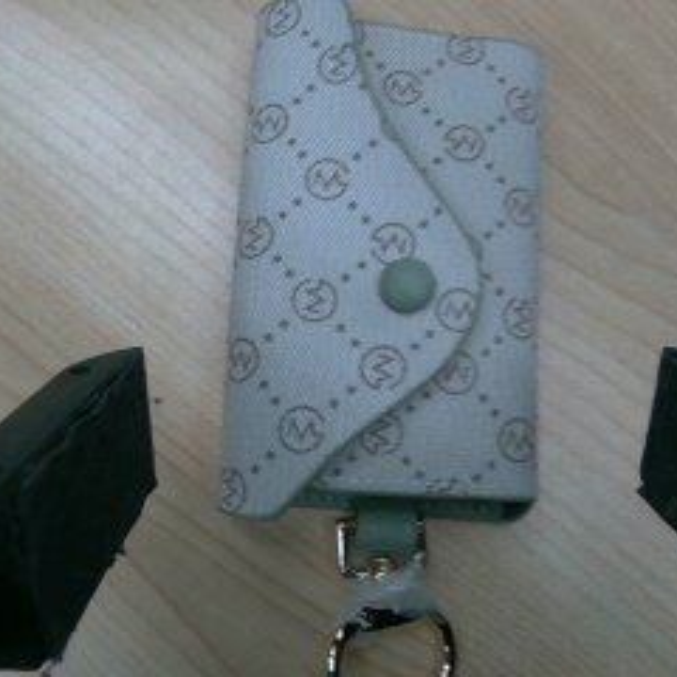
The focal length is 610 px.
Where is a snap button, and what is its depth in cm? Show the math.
Pixel: (407, 277)
Opposite edges: (409, 258), (409, 311)
Size in the image = 311 − 258 = 53 px
True size ≈ 1.0 cm
Depth = focal length × true size / size in the image = 610 × 1.0 / 53 = 11.5 cm
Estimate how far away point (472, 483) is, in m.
0.116
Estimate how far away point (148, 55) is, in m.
0.145
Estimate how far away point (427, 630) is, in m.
0.131
